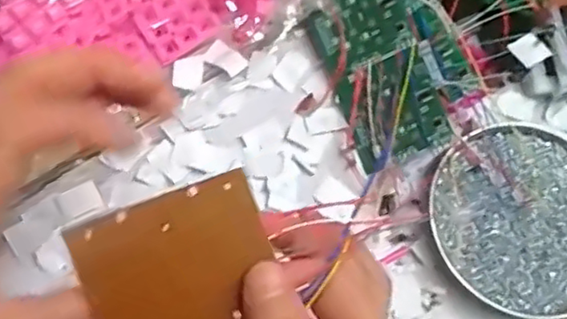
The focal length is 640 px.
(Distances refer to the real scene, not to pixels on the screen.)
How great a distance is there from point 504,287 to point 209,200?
26.7cm

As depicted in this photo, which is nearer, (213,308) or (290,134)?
(213,308)

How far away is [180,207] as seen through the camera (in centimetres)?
23.9

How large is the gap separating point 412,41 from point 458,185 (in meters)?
0.106

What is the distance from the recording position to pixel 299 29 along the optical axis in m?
0.498

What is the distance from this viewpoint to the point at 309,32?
497mm

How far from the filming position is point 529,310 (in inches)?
16.65

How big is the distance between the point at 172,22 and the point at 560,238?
0.307 metres

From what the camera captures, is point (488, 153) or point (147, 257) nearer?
point (147, 257)

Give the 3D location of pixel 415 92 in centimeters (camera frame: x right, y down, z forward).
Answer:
(9.1, -4.6, 45.0)

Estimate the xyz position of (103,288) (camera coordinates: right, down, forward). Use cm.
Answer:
(-6.7, 4.8, 23.8)

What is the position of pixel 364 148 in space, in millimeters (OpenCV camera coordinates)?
(58, -8, 467)

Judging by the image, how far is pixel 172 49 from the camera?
461 millimetres

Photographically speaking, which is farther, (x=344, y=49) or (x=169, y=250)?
(x=344, y=49)

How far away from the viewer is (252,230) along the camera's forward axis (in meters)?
0.245

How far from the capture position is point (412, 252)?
0.450 metres

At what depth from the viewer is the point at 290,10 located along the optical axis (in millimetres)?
474

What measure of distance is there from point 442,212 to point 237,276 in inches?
9.48

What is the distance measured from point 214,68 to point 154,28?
5.2 centimetres

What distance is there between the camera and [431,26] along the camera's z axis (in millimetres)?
468

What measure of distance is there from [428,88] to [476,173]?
2.76 inches
